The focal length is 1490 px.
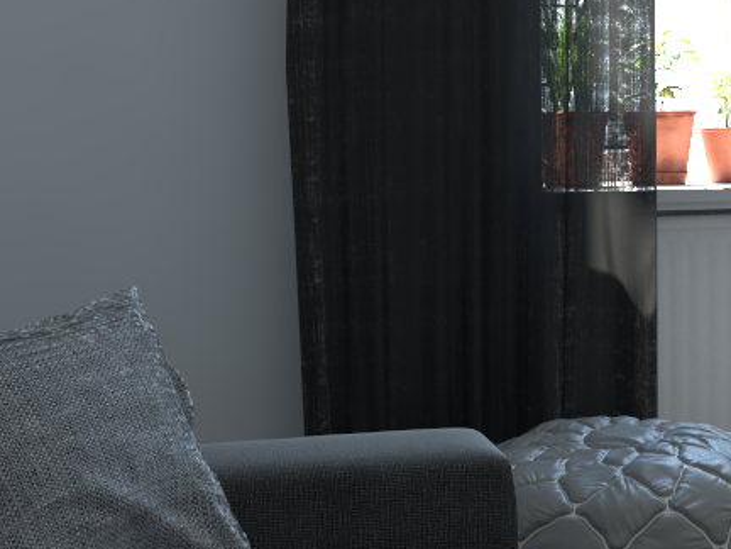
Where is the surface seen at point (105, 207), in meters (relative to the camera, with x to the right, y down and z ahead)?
(-0.53, -0.14, 3.11)

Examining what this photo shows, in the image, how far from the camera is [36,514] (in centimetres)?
160

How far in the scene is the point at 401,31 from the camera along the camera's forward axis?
3.01 metres

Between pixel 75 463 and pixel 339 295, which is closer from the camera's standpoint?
pixel 75 463

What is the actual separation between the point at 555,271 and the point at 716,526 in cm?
88

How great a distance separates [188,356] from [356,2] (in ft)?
2.67

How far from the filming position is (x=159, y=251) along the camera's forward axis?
3.13 meters

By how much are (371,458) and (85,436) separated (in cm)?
43

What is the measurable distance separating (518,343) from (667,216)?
51 centimetres

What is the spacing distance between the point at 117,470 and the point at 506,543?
0.55 m

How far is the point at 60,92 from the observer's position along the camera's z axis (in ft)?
10.1

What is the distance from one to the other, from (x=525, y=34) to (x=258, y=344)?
86cm

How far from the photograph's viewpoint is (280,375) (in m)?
3.19

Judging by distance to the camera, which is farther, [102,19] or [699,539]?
[102,19]

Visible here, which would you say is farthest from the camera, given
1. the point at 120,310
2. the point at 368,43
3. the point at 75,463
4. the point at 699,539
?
the point at 368,43

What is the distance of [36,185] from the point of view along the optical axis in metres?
3.08

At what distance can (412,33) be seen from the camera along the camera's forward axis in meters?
3.02

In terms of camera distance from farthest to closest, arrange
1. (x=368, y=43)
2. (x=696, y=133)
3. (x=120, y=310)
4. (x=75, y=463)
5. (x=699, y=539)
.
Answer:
(x=696, y=133)
(x=368, y=43)
(x=699, y=539)
(x=120, y=310)
(x=75, y=463)

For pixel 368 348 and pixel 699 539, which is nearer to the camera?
pixel 699 539

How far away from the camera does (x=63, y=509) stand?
1620 mm

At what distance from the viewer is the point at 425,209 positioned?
10.1 ft

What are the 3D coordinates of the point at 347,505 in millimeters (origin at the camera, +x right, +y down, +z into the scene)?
(-21, 292, 1920)

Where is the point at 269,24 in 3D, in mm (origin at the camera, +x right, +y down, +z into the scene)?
(-198, -522, 3120)
